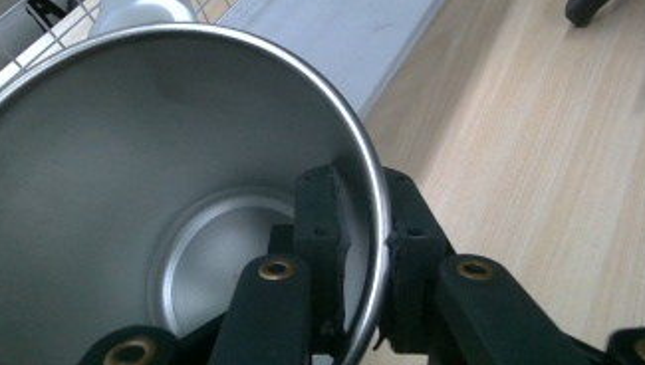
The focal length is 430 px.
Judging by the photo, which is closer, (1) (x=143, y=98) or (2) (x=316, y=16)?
(1) (x=143, y=98)

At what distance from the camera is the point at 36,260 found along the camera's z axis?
131 mm

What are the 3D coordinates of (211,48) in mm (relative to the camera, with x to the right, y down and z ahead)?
(-32, -38, 121)

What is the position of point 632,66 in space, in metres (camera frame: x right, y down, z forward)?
(0.188, -0.071, 0.265)

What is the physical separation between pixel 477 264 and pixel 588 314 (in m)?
0.162

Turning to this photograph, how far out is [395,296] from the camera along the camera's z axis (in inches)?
3.22

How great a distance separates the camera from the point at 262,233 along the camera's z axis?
174 millimetres

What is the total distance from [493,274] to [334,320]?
29mm

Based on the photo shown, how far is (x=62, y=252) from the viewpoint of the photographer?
14.2 centimetres

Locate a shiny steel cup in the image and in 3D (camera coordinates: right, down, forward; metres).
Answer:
(88, 183), at (-0.082, 0.000, 0.148)

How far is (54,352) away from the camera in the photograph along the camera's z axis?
0.406 feet

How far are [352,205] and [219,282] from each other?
87mm

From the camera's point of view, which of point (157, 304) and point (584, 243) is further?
point (584, 243)

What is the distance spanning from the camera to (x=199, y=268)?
0.569 feet

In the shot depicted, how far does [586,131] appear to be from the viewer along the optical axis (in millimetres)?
246

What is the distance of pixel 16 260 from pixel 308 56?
22.0cm

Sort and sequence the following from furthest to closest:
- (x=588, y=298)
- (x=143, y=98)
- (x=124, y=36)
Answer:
(x=588, y=298) > (x=143, y=98) > (x=124, y=36)

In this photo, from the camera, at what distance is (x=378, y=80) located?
10.75 inches
